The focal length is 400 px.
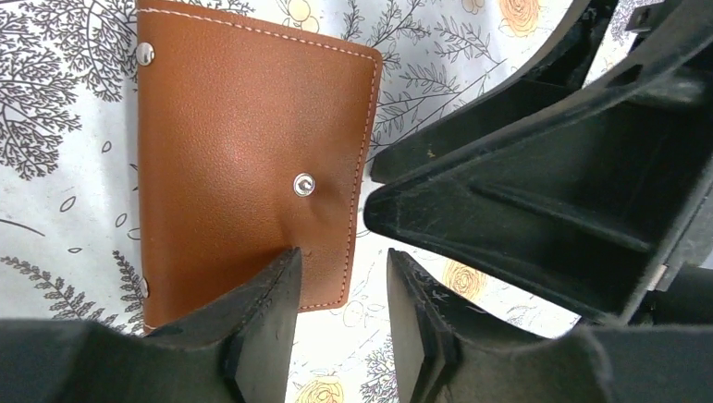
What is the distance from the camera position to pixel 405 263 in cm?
12.2

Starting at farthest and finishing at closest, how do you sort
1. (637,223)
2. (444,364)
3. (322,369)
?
1. (322,369)
2. (637,223)
3. (444,364)

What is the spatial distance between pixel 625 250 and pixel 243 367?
0.108m

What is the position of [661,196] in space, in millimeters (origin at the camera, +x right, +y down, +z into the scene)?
(81, -1, 106)

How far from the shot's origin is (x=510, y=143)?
113mm

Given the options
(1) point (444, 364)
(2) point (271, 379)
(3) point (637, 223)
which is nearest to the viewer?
(1) point (444, 364)

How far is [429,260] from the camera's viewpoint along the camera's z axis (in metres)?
0.213

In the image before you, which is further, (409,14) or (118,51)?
(409,14)

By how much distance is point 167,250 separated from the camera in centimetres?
12.7

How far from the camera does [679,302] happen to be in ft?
1.042

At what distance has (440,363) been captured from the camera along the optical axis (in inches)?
2.54

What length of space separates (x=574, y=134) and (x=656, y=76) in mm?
22

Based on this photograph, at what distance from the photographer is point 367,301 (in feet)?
0.625

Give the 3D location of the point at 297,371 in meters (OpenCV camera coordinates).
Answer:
(-0.026, 0.074, 0.171)

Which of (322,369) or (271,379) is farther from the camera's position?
(322,369)

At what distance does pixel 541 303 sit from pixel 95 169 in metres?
0.274

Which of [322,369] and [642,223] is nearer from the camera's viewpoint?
[642,223]

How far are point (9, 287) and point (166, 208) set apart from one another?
50 mm

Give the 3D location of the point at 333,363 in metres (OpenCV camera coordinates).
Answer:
(-0.011, 0.075, 0.181)

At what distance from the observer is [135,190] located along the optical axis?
133 millimetres

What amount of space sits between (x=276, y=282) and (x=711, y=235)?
4.91 inches

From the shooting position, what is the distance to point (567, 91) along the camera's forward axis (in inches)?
6.61

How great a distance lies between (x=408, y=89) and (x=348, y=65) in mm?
60
